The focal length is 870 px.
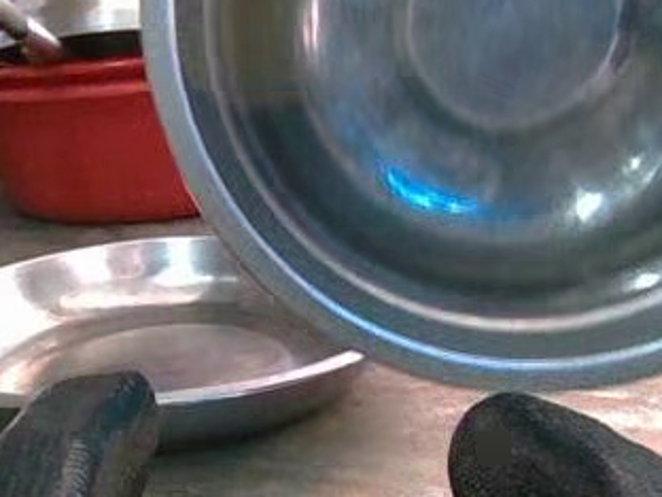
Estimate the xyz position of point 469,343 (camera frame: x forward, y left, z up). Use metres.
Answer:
(0.186, -0.029, -0.020)

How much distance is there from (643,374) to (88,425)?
0.135 meters

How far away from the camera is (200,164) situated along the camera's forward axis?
0.583 ft

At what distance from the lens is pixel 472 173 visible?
218 mm

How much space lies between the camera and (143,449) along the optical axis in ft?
0.303

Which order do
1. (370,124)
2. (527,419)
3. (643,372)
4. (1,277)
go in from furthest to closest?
(1,277) → (370,124) → (643,372) → (527,419)

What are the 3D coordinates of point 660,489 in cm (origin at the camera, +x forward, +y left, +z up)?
(7.4, -2.8, -2.0)

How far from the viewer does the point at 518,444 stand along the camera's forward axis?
0.090m

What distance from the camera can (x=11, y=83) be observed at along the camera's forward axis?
0.522m

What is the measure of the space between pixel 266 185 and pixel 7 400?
96mm

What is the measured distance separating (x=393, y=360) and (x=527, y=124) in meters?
0.073

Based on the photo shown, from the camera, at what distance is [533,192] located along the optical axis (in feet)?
0.703

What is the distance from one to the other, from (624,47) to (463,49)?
1.44 inches

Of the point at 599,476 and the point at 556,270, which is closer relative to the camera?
the point at 599,476

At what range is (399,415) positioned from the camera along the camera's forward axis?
0.890 ft

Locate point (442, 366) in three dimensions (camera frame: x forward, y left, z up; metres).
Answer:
(0.181, -0.023, -0.025)

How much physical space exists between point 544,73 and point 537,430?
0.143 m

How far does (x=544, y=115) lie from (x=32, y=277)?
22.7cm

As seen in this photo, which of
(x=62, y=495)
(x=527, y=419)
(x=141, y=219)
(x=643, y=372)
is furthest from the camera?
(x=141, y=219)

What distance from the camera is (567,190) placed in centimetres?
21.3

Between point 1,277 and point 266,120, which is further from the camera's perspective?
point 1,277

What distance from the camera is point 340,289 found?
190 millimetres
